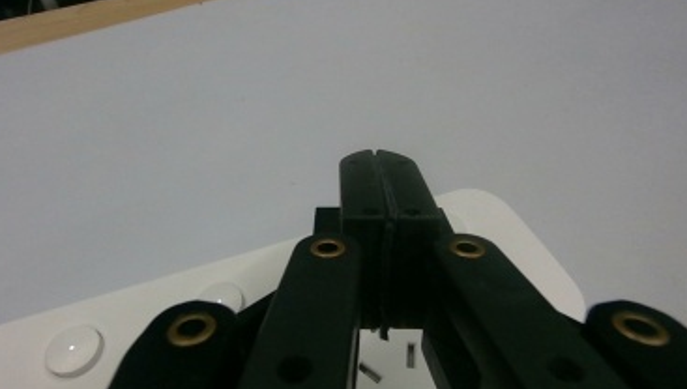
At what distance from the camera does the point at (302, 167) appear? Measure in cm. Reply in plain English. Along the camera's viewing axis, the point at (302, 167) is 22.1 cm out.
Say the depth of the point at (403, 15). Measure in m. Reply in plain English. The camera sees the point at (403, 15) at a depth of 0.355 m.
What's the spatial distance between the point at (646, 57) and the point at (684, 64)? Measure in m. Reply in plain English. The point at (646, 57) and the point at (684, 64) are 0.027 m apart.
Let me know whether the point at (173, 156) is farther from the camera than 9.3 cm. yes
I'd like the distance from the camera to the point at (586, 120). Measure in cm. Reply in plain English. The point at (586, 120) lies at roughly 26.2 cm from the camera.
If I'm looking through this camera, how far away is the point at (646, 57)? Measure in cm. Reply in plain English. Looking through the camera, the point at (646, 57) is about 32.3 cm away.
